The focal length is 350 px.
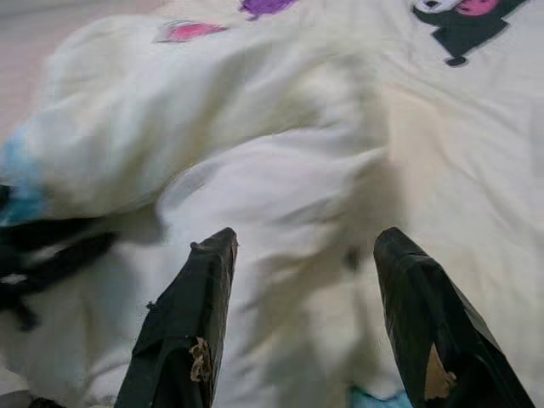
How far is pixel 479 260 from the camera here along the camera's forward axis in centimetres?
19.4

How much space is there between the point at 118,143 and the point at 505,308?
0.803 ft

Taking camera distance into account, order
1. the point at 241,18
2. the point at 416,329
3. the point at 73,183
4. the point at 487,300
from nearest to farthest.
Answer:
the point at 416,329 < the point at 487,300 < the point at 73,183 < the point at 241,18

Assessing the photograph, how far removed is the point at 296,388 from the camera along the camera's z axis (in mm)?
177

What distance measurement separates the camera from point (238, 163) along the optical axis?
21.3 cm

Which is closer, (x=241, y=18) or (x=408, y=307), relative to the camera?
(x=408, y=307)

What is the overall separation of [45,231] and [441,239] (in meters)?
0.279

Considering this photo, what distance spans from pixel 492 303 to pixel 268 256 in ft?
0.398

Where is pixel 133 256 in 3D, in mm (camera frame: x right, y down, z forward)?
(-105, 43, 264)

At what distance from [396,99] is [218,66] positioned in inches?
6.62

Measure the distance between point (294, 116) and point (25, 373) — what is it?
10.03 inches

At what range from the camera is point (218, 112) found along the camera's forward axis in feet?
0.716

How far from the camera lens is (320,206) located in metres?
0.188

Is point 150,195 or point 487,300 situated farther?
point 150,195

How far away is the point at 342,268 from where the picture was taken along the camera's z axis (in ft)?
0.681

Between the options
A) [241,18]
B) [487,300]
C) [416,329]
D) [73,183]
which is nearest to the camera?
[416,329]

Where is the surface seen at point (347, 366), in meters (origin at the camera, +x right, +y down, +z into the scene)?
(0.042, 0.091, 0.187)

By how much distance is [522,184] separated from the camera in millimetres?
216

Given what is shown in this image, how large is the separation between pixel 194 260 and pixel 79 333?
0.684 ft

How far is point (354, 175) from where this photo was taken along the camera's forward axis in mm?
193

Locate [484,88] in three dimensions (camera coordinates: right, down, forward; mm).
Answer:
(176, -91, 282)

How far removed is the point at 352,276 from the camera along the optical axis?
20.7 centimetres

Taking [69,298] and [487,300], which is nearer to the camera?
[487,300]
